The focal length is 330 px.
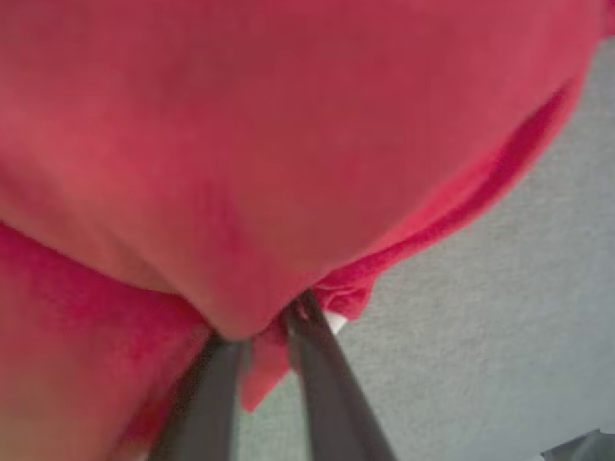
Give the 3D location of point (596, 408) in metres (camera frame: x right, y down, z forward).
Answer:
(0.170, 0.105, 0.202)

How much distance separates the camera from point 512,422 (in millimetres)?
178

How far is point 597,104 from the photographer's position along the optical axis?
12.0cm

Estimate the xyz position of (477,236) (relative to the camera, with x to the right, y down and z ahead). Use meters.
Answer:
(0.060, 0.002, 0.122)

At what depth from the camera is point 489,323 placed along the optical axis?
0.463 ft

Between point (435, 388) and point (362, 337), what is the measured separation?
5.1cm

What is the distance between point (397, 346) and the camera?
0.429 feet

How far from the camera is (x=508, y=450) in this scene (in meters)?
0.19

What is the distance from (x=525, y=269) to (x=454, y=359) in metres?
0.05

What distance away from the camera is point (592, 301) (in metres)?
0.16

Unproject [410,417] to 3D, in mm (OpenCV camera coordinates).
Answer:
(45, 83, 151)

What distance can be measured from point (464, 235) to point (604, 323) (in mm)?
108

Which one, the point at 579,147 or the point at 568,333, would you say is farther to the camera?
the point at 568,333

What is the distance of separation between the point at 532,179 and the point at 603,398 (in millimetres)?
166

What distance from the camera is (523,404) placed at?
173 mm

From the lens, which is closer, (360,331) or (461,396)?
(360,331)

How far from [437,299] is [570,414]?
14.4cm

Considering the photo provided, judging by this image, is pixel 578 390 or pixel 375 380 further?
pixel 578 390

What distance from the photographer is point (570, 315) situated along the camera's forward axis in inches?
6.12

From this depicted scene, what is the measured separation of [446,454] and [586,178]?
0.14 m

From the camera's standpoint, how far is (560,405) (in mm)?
186
